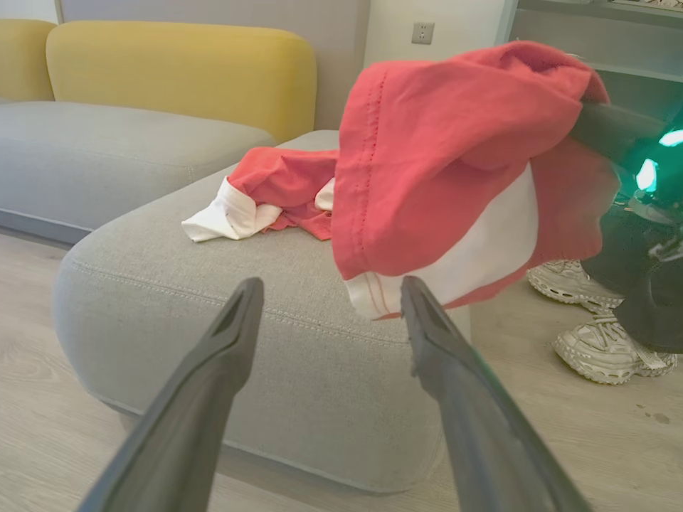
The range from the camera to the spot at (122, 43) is 1.33 metres.
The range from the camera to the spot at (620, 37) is 1.20 metres.
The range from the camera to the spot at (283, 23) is 1.38 metres.
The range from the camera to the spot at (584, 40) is 1.24 metres.
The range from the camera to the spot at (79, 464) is 0.54 metres.
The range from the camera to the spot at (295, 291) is 0.41 metres.
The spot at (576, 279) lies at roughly 1.09 metres from the camera.
